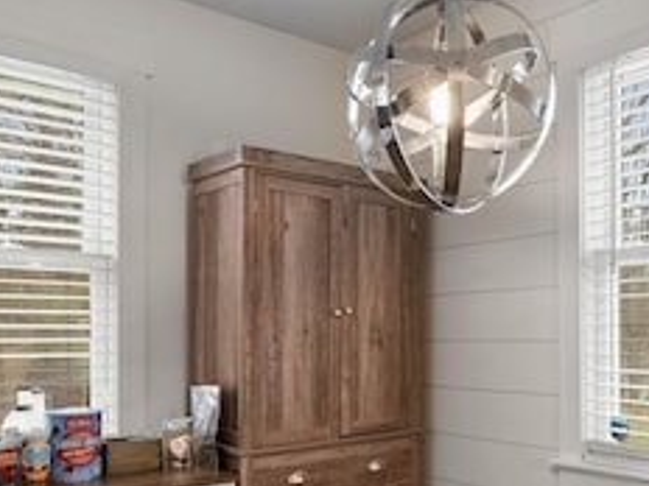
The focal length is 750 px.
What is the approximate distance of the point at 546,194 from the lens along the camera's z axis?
2796 mm

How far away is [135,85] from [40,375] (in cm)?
119

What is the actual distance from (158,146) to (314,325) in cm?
98

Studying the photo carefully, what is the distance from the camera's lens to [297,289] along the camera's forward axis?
9.83 ft

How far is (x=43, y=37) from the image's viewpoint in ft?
10.1

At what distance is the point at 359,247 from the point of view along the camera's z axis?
3.16 meters

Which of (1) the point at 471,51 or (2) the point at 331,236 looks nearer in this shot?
(1) the point at 471,51

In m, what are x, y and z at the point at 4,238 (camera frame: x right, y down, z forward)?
(-1.11, 0.01, 2.99)

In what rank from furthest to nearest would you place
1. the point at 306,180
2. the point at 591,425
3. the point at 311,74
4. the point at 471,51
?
the point at 311,74 > the point at 306,180 > the point at 591,425 > the point at 471,51

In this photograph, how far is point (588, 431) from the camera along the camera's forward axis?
8.33 feet

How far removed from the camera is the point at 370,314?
317 centimetres

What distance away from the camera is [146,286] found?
10.5 ft

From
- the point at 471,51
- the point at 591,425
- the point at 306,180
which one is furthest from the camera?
the point at 306,180

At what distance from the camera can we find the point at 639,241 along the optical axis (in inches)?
97.1

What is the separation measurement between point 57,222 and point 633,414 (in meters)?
2.25

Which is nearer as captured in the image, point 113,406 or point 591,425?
point 591,425

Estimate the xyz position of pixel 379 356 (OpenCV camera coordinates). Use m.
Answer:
(0.25, 0.49, 3.16)

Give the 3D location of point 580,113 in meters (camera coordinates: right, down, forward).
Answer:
(0.95, -0.48, 2.69)

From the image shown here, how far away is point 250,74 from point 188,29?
304 mm

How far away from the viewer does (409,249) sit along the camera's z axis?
331 centimetres

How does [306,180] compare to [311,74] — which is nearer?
[306,180]

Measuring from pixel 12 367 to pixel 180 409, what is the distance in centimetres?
63

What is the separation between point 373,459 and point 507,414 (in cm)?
61
